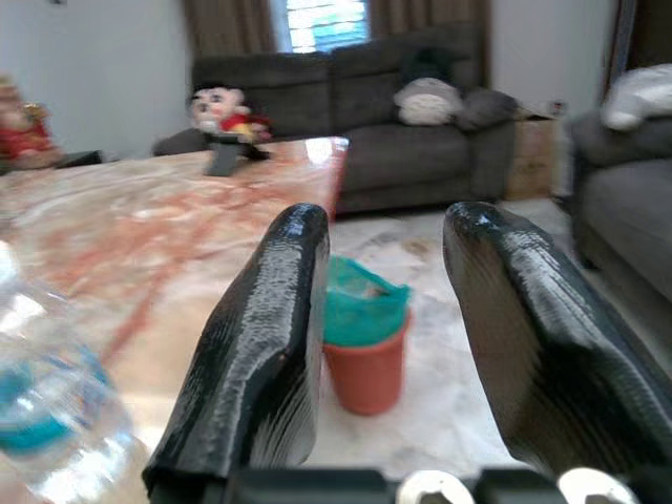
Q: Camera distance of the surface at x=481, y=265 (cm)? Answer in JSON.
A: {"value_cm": 7.5}
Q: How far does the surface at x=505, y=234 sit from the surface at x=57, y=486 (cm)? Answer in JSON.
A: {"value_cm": 24.1}
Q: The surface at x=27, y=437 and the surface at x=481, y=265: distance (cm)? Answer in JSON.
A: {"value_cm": 21.1}
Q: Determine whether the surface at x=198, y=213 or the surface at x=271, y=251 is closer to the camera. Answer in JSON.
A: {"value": "surface at x=271, y=251"}
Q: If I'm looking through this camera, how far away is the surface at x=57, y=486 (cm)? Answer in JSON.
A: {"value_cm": 20.7}
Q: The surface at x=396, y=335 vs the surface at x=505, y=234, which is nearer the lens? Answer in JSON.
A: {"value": "surface at x=505, y=234"}
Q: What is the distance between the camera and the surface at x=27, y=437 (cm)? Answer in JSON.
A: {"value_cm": 18.8}
